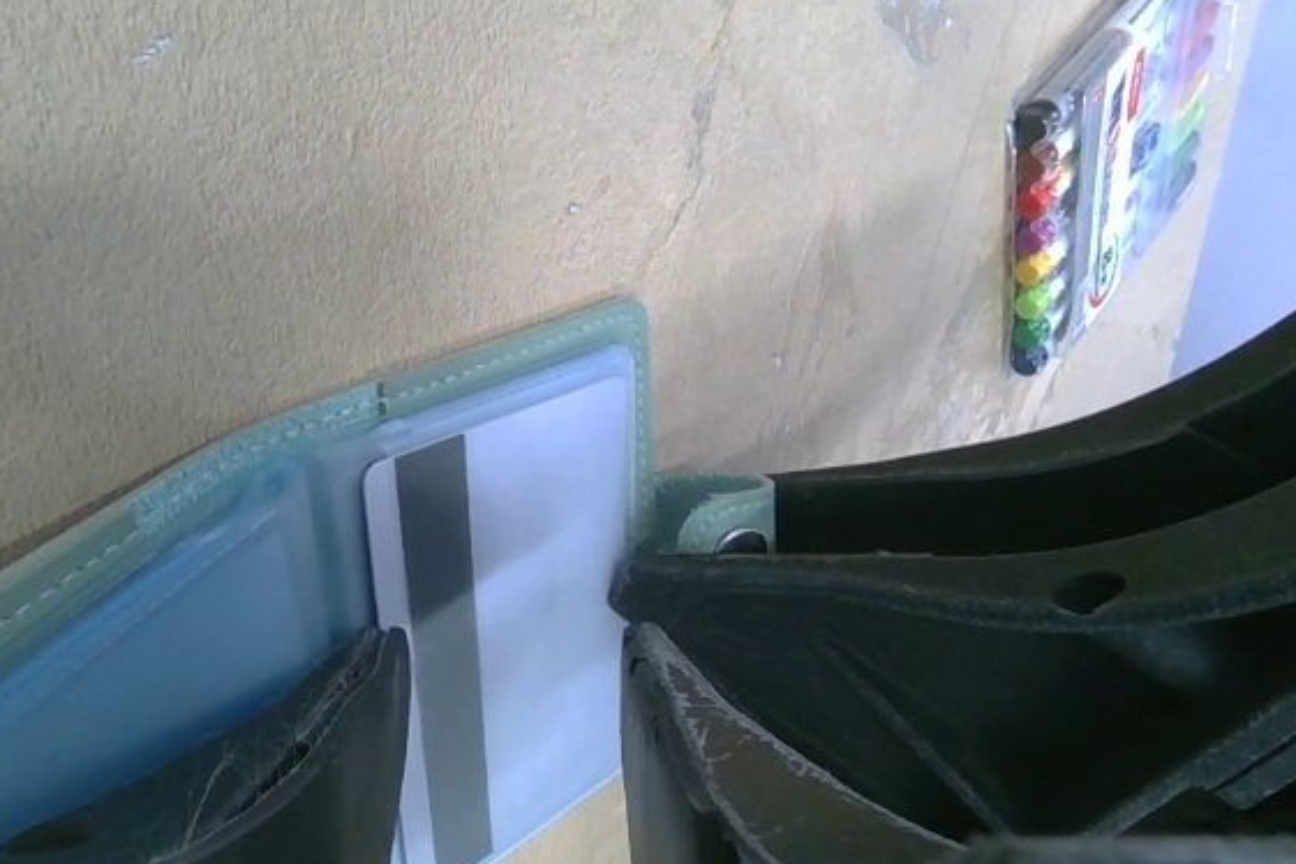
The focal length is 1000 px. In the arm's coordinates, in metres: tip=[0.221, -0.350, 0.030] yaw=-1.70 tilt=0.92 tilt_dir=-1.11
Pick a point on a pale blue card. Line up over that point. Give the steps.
Pale blue card: at (102, 657)
Spot straight below the gripper: (434, 609)
Error right in the image ~ -0.051 m
Error up in the image ~ 0.014 m (as if seen from straight overhead; perspective puts the point's pixel below the landing spot)
Image right, in the arm's axes = (cos(yaw), sin(yaw)) = (cos(-1.70), sin(-1.70)) = (-0.129, -0.992)
Image up, in the arm's axes = (-sin(yaw), cos(yaw)) = (0.992, -0.129)
Move = error right * image right + error up * image up = -0.051 * (-0.129, -0.992) + 0.014 * (0.992, -0.129) = (0.020, 0.049) m
New position = tip + move = (0.221, -0.350) + (0.020, 0.049) = (0.241, -0.301) m
Length of the move = sqrt(0.020**2 + 0.049**2) = 0.053 m
Already lined up (within 0.02 m)? 0.053 >= 0.02, so no
